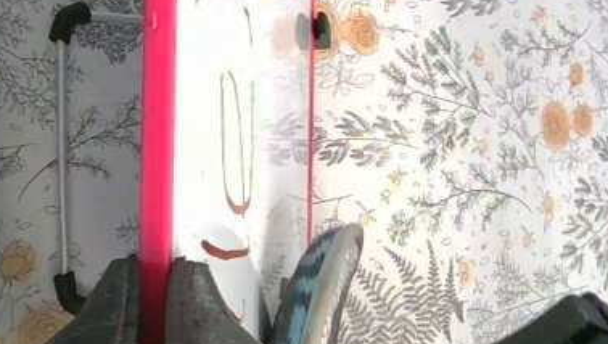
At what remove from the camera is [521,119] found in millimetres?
587

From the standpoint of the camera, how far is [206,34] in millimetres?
181

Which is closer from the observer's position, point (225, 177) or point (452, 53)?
point (225, 177)

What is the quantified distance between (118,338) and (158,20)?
7.1cm

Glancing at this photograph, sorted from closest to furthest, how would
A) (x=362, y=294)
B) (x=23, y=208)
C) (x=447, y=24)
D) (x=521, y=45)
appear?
(x=23, y=208) → (x=362, y=294) → (x=447, y=24) → (x=521, y=45)

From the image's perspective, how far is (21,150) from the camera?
1.059ft

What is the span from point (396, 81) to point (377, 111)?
29 millimetres

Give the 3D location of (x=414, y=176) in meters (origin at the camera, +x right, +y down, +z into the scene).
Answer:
(0.073, 0.003, 0.504)

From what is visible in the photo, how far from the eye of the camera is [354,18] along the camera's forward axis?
1.558ft

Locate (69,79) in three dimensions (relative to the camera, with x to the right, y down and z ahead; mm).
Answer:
(-120, -48, 341)

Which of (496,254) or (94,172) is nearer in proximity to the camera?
(94,172)

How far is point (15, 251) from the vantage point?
31.8cm

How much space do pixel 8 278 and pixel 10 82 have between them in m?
0.10

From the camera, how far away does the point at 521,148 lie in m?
0.59

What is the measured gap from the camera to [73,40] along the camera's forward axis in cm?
34.4

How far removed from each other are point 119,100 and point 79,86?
0.078ft

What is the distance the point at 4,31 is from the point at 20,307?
0.14 metres

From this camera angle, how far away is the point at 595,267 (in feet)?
2.12

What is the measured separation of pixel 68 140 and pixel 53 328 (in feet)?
0.31

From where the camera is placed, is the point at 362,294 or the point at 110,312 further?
the point at 362,294

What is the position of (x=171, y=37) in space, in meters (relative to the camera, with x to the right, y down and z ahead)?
(-0.027, -0.027, 0.139)

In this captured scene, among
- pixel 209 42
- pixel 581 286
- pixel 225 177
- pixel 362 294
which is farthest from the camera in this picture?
pixel 581 286

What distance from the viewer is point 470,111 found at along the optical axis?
547mm
